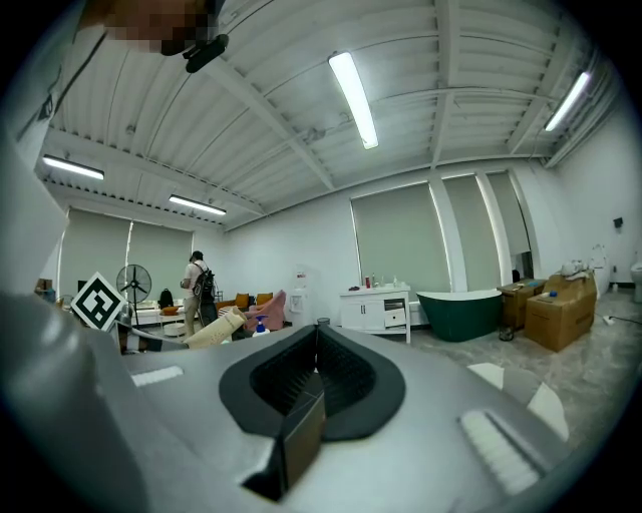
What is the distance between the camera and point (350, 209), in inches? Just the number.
109.5

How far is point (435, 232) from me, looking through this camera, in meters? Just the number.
2.131

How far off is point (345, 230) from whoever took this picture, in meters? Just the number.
2.772

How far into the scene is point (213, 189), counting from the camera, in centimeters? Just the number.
231.3

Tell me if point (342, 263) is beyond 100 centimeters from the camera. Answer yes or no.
yes

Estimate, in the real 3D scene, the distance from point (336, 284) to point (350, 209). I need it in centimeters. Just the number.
141.8

